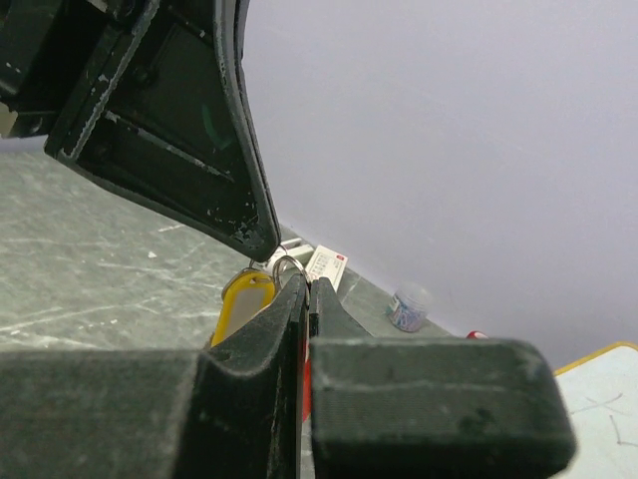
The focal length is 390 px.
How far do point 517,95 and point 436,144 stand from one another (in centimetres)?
13.0

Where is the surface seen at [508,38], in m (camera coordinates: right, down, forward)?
(0.250, -0.272, 0.532)

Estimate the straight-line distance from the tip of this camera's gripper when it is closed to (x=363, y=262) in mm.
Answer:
584

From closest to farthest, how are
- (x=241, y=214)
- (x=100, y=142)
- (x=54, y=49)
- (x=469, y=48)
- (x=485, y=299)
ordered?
(x=54, y=49)
(x=100, y=142)
(x=241, y=214)
(x=469, y=48)
(x=485, y=299)

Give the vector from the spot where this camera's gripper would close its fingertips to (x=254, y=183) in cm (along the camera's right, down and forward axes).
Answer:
(-2.5, -3.8, 0.4)

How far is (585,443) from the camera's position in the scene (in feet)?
1.414

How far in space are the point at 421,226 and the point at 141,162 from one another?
1.851ft

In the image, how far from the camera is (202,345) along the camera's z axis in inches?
16.97

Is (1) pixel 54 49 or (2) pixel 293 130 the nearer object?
(1) pixel 54 49

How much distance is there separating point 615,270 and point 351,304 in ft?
1.226

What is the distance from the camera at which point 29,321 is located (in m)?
0.376

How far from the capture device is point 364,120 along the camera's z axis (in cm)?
66.1

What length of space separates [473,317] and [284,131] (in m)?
0.474

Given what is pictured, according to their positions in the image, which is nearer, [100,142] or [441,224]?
[100,142]

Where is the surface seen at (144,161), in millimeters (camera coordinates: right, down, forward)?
(-67, -28, 143)

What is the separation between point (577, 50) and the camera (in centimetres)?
49.9

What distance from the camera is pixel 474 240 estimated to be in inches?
24.53

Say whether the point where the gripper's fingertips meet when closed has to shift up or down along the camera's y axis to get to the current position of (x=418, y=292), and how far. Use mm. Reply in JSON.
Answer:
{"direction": "down", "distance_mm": 70}

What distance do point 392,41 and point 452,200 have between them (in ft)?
0.869

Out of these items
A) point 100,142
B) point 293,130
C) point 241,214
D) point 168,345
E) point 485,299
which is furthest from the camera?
point 293,130

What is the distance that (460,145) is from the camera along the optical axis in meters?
0.598

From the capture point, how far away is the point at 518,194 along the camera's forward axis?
57.4 cm

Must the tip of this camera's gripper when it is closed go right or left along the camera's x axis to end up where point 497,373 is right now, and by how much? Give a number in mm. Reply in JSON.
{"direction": "right", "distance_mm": 17}

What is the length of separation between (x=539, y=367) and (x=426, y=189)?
2.067 ft

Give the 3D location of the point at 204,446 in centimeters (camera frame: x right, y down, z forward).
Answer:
(-1.1, 1.9, 3.5)

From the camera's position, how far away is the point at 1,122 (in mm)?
109

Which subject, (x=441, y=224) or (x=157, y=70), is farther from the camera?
(x=441, y=224)
